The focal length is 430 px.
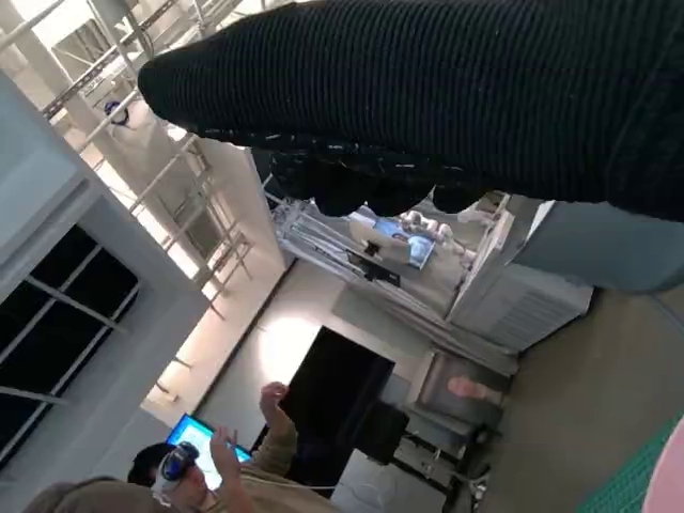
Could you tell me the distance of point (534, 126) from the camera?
61 millimetres

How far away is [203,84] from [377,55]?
0.035 m

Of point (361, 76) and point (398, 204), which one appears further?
point (398, 204)

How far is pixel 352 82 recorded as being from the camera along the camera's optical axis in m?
0.068

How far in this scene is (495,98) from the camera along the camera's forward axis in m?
0.061

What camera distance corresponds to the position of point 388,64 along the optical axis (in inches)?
2.60

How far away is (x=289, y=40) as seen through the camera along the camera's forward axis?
7.3cm

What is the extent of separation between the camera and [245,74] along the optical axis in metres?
0.077

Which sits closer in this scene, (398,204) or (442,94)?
(442,94)

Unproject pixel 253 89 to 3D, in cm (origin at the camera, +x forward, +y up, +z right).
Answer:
(7.7, 3.0, -1.6)

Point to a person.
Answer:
(192, 471)

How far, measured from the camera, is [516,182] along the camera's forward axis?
0.218ft

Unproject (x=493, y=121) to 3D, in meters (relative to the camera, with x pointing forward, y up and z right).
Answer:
(0.063, 0.020, 0.022)

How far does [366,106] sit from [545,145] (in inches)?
1.09

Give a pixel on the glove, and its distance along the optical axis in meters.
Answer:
[429, 95], 0.065 meters

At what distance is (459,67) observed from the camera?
62 mm

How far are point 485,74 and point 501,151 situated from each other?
11 mm

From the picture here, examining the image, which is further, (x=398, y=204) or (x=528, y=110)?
(x=398, y=204)
